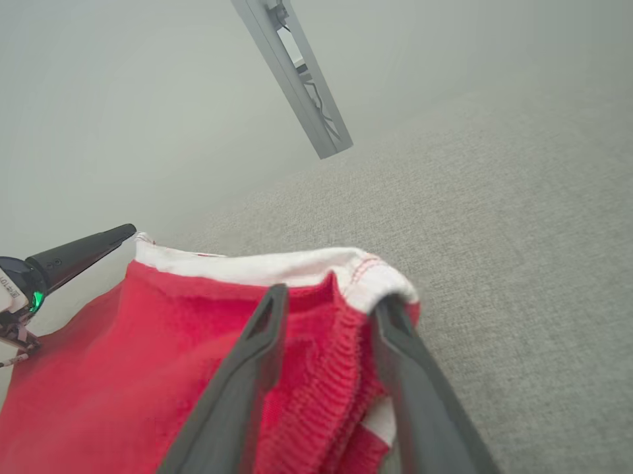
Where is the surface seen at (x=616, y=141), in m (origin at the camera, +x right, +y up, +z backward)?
(0.155, 0.050, -0.163)

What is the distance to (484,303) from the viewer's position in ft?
0.42

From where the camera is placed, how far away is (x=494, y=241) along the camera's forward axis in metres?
0.15

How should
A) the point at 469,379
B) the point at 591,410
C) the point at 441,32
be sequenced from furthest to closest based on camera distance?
1. the point at 441,32
2. the point at 469,379
3. the point at 591,410

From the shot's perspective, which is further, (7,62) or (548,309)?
(7,62)

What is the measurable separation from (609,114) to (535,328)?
15.3cm

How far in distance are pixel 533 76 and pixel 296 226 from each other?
0.22 m

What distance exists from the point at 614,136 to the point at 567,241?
0.08 meters

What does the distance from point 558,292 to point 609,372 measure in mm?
33

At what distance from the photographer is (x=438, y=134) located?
0.854 feet

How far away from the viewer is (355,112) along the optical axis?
1.920 ft

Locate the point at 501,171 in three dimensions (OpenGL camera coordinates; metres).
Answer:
(0.106, 0.038, -0.186)

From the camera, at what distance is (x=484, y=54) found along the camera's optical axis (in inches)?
20.19

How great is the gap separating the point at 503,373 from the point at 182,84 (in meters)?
0.64

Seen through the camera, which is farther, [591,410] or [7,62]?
[7,62]

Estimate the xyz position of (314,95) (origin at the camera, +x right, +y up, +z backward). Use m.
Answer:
(-0.004, 0.244, -0.579)

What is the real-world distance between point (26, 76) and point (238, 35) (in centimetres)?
39.2

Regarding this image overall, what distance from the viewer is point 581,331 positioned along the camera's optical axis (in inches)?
4.12

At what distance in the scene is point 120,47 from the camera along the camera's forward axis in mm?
549

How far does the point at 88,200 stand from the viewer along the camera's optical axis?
0.73 m

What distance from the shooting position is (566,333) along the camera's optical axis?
0.11 m

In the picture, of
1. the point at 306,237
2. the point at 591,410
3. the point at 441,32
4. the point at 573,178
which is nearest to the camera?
the point at 591,410

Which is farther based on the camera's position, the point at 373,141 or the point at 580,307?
the point at 373,141
